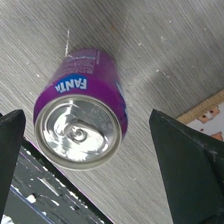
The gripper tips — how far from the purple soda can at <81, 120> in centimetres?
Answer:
About 1.4 cm.
